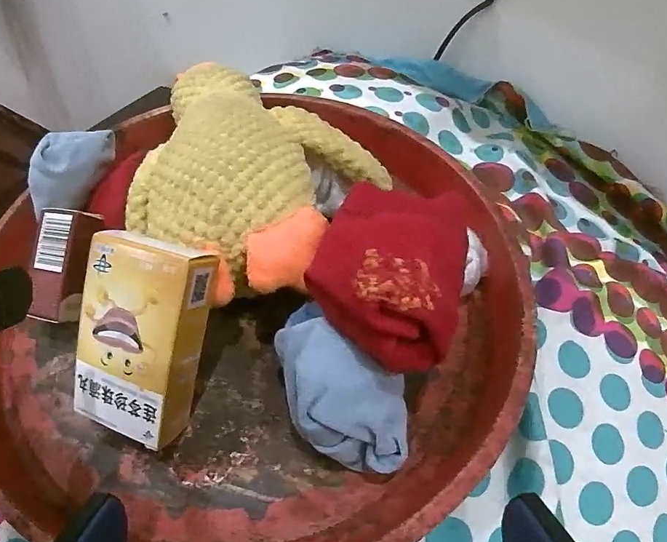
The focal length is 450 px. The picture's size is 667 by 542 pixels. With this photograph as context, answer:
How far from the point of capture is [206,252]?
7.35 inches

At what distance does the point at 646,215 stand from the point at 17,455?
47.7 centimetres

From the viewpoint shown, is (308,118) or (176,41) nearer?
(308,118)

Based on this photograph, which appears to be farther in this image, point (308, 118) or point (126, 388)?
point (308, 118)

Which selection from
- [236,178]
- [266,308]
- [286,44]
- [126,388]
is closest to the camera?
[126,388]

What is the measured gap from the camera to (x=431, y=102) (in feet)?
1.171

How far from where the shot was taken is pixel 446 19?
1.222 feet

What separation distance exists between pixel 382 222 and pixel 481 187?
116mm

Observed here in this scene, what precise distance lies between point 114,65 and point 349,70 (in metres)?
0.653

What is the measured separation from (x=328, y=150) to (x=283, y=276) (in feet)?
0.298

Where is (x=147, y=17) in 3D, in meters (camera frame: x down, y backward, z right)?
(-0.445, -0.621, -0.296)

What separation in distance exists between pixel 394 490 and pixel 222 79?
0.258m

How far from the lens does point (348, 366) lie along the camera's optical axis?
0.565 ft

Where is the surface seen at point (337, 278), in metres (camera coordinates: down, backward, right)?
(0.003, -0.168, 0.001)

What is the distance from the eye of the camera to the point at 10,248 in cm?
24.3

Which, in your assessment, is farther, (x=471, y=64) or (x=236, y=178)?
(x=471, y=64)

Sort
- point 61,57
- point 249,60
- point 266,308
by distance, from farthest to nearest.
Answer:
1. point 61,57
2. point 249,60
3. point 266,308

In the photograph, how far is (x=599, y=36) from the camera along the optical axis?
0.945 feet

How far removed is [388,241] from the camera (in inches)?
6.76

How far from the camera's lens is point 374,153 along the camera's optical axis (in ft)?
1.047

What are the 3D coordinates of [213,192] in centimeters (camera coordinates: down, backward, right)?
(-3.7, -20.0, -5.4)

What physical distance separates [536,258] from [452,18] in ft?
0.817

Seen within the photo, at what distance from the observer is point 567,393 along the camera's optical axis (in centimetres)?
22.4
